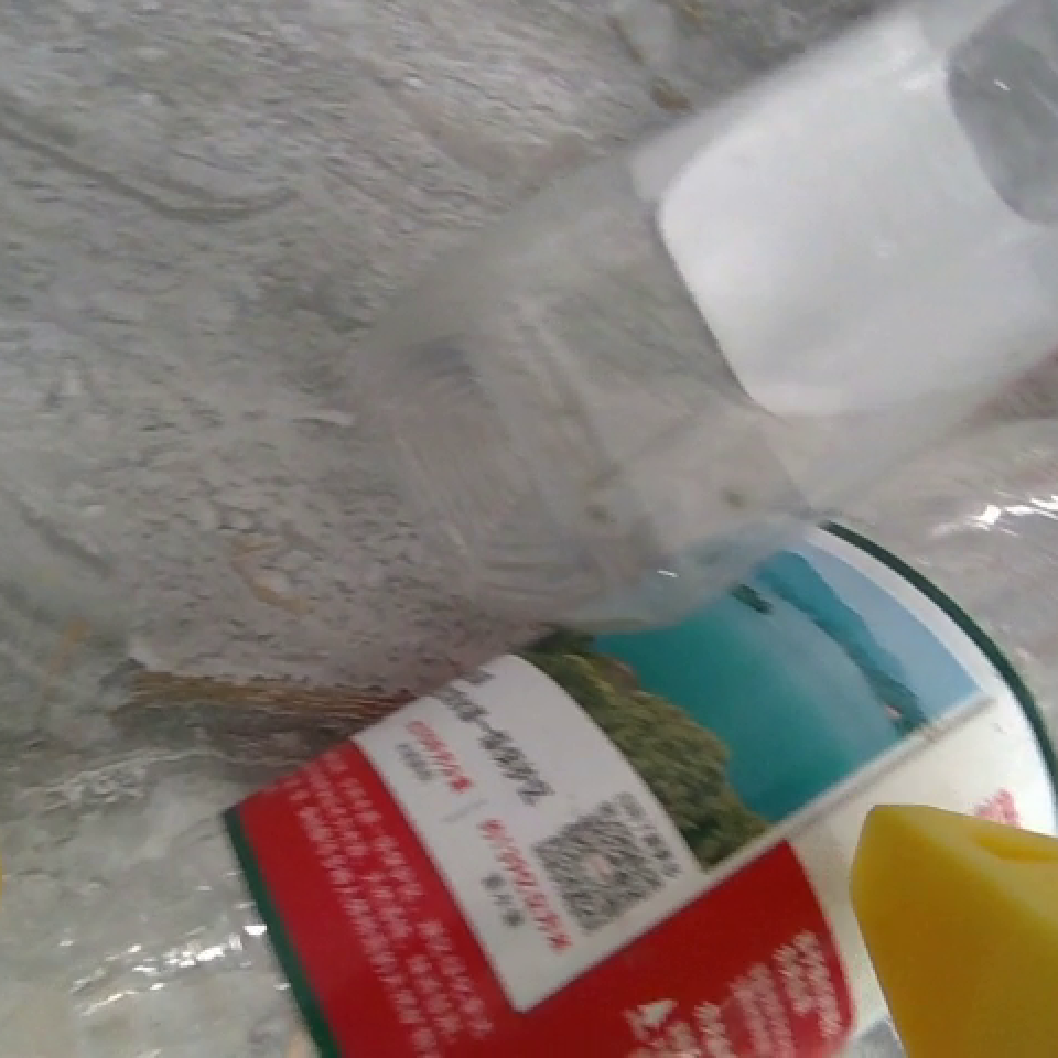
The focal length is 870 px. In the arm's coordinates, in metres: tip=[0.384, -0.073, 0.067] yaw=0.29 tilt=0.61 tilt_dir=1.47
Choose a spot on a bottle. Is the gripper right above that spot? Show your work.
Bottle: pixel (679, 358)
Spot straight below the gripper: (421, 855)
Offset right in the picture ≈ 0.064 m
Offset up in the picture ≈ 0.075 m
Picture right, in the arm's axes = (cos(yaw), sin(yaw)) = (cos(0.29), sin(0.29)) = (0.958, 0.286)
Picture up, in the arm's axes = (-sin(yaw), cos(yaw)) = (-0.286, 0.958)
Move = offset right × picture right + offset up × picture up = 0.064 × (0.958, 0.286) + 0.075 × (-0.286, 0.958) = (0.040, 0.090) m
Goal = tip + move = (0.384, -0.073) + (0.040, 0.090) = (0.424, 0.017) m
Length of the move = √(0.040² + 0.090²) = 0.098 m
Lined up (within 0.02 m)? 0.098 ≥ 0.02, so no
